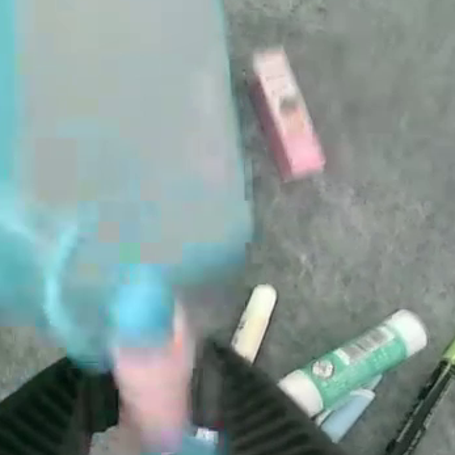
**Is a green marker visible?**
Yes.

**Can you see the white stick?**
Yes.

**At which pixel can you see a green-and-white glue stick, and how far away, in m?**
column 358, row 363, 0.263 m

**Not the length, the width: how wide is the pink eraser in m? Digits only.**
0.022

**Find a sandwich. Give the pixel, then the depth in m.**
No sandwich in view.

